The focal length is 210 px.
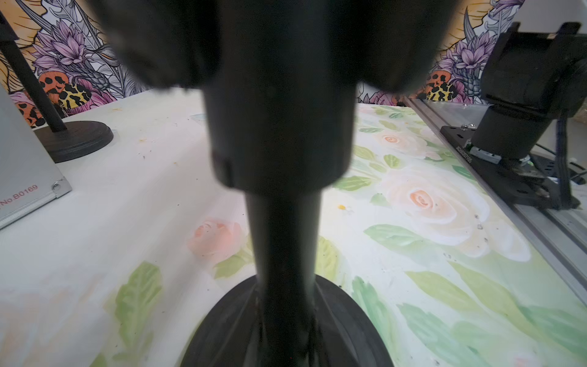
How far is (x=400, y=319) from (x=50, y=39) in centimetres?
70.0

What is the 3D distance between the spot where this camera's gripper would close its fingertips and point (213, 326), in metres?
0.059

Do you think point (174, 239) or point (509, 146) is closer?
point (174, 239)

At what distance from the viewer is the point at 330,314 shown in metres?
0.073

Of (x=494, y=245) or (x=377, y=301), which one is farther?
(x=494, y=245)

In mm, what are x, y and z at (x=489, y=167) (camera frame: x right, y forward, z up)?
(269, 274, 13)

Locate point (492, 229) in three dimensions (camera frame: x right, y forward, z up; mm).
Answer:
(201, 202, -48)

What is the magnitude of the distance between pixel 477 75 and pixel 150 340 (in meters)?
0.743

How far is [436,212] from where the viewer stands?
0.720 ft

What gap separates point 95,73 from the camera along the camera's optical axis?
489 mm

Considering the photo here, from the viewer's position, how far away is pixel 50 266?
16.4cm

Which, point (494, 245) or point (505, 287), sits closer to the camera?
point (505, 287)

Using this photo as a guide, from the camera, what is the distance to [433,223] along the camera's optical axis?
20.7 cm

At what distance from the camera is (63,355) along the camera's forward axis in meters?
0.120

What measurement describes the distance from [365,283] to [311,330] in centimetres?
9.7

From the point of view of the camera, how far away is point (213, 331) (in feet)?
0.386

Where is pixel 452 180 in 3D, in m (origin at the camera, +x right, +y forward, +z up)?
(0.214, 0.266, -0.003)

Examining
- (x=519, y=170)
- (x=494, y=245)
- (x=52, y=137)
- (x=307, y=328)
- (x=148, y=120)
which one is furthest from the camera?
(x=148, y=120)

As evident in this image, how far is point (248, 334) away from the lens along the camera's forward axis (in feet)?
0.214

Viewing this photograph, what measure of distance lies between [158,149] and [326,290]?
0.313 metres

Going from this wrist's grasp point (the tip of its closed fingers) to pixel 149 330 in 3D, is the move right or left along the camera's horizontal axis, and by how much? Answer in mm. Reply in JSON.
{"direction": "left", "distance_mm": 87}

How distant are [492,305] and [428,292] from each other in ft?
0.136

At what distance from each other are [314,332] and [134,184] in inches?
10.42

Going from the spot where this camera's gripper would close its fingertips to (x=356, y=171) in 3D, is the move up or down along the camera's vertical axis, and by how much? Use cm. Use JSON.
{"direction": "up", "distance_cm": 5.8}

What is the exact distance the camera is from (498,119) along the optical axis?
26.6 cm

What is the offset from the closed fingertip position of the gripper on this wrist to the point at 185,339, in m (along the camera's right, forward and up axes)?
(-0.063, 0.031, -0.043)

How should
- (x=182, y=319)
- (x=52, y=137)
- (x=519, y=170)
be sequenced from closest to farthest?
(x=182, y=319)
(x=519, y=170)
(x=52, y=137)
